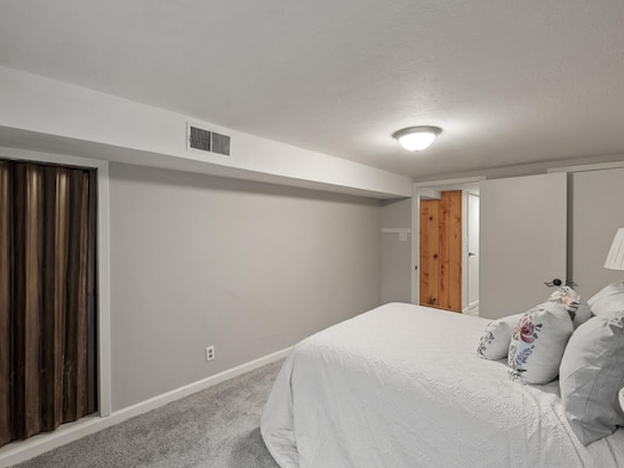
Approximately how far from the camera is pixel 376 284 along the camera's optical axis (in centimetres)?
494

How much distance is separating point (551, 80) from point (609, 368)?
1.40 m

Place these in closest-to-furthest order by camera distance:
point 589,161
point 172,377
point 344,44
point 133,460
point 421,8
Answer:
1. point 421,8
2. point 344,44
3. point 133,460
4. point 172,377
5. point 589,161

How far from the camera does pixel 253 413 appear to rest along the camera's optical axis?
249cm

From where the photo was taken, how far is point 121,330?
2472 millimetres

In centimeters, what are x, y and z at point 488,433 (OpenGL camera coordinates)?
(72, -82, -132)

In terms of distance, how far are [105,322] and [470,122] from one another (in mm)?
3014

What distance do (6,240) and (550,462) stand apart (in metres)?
2.95

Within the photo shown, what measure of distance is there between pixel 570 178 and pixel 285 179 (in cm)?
301

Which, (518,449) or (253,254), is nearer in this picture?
(518,449)

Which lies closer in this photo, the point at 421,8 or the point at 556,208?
the point at 421,8

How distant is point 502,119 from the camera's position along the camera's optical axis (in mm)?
2274

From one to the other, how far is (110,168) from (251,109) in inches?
45.3

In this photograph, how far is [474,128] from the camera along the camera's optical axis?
2.46 metres

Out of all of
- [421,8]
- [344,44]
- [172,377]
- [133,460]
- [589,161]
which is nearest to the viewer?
[421,8]

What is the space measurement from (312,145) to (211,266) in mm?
1446

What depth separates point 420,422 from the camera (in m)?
1.50

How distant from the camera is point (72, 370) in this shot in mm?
2288

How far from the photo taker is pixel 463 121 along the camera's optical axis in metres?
2.31

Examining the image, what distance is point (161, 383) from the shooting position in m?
2.67

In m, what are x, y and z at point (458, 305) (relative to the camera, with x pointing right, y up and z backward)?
(2.47, -1.19, -5.41)

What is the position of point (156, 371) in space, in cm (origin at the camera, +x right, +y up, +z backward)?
(-124, -111, -265)

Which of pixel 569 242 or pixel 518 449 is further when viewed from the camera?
pixel 569 242
